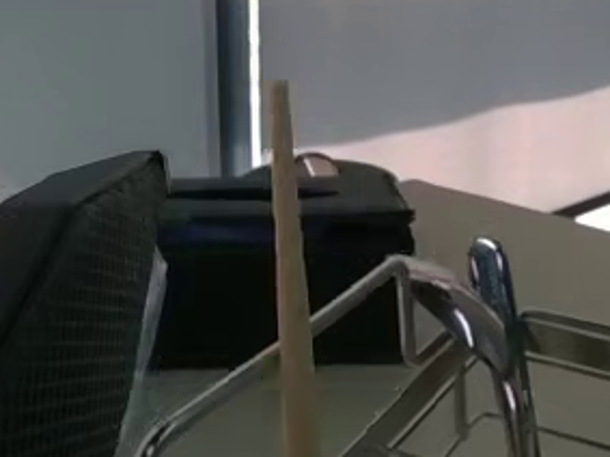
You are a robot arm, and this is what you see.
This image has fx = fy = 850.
I'd like the distance from the camera to the spot at pixel <98, 184>. In m, please. Digits only.
0.085
For my depth test, please say which of the spot at pixel <255, 5> and the spot at pixel <516, 402> is the farther object.
spot at pixel <255, 5>
Let me know how far beyond the spot at pixel <123, 378> the spot at pixel <242, 16> sits along the viewing direction. In m, please. Digits only.
0.849
Please compare the spot at pixel <447, 277> and the spot at pixel <67, 427> and say which is nearer to the camera.
spot at pixel <67, 427>
